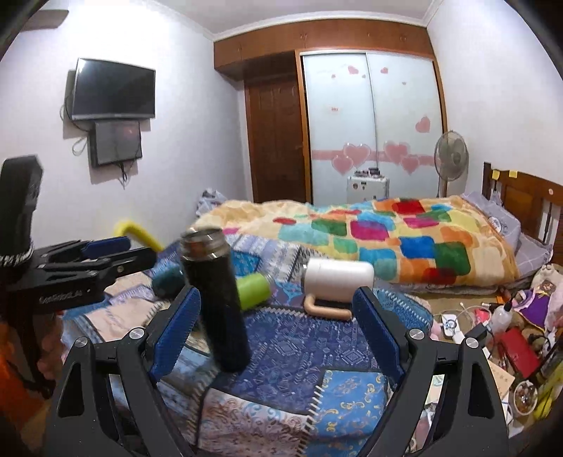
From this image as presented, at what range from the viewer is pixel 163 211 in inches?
62.81

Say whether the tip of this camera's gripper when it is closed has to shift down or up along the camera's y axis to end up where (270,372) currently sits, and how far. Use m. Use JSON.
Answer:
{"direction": "down", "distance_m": 0.163}

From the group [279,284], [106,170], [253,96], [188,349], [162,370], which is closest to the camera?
[162,370]

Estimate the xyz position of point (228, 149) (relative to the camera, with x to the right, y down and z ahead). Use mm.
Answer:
(-587, -1049, 2558)

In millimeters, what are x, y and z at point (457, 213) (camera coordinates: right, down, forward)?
(894, -99, 788)

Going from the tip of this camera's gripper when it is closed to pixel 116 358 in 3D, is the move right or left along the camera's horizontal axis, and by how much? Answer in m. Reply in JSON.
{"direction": "left", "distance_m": 0.059}

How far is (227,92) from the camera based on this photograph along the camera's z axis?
2.347 m

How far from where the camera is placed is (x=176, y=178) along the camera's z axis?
67.72 inches

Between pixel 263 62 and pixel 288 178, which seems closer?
pixel 263 62

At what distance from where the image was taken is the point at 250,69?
2.161 metres

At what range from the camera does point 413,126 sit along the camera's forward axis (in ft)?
5.395

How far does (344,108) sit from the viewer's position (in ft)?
6.030

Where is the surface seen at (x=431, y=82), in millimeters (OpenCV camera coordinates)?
(1602, -1541, 1370)

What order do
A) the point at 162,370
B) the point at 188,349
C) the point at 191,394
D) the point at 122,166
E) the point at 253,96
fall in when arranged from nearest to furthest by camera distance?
1. the point at 162,370
2. the point at 191,394
3. the point at 188,349
4. the point at 122,166
5. the point at 253,96

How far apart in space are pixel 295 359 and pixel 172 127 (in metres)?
1.943

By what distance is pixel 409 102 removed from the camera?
156.4 cm

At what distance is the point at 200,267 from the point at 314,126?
7.096ft

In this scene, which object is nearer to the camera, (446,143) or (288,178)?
(446,143)

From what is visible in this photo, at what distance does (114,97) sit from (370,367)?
1.705m

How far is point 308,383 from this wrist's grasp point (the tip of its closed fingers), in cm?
20.9

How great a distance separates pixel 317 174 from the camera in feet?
7.157

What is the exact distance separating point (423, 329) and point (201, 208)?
1.917 meters

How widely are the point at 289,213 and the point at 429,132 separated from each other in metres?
1.810

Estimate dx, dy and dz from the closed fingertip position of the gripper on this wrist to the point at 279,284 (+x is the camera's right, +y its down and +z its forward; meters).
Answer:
(0.010, 0.084, 0.373)

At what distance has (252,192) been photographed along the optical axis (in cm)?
312.6

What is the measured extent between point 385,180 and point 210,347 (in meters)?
1.818

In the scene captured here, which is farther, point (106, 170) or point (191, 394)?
point (106, 170)
